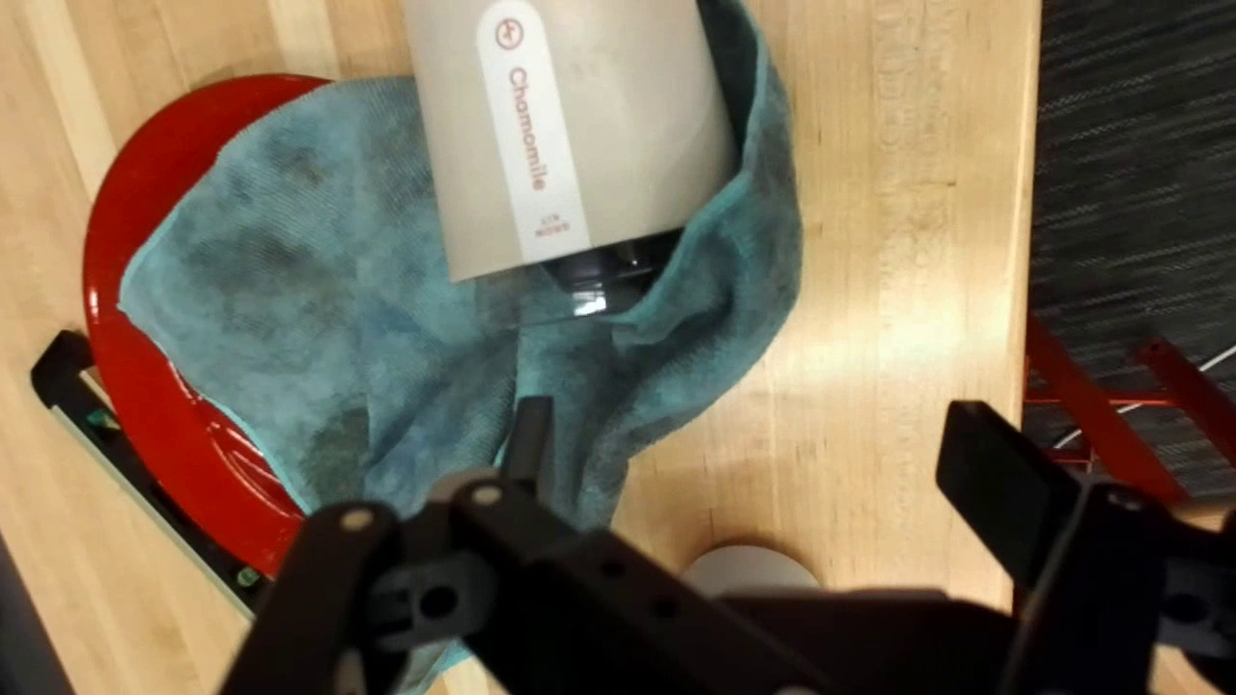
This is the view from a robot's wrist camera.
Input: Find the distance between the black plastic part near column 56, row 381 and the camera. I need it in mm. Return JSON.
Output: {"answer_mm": 385}
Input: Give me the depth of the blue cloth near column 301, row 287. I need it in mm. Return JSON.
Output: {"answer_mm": 318}
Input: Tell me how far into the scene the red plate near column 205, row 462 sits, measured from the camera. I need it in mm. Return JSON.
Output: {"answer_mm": 371}
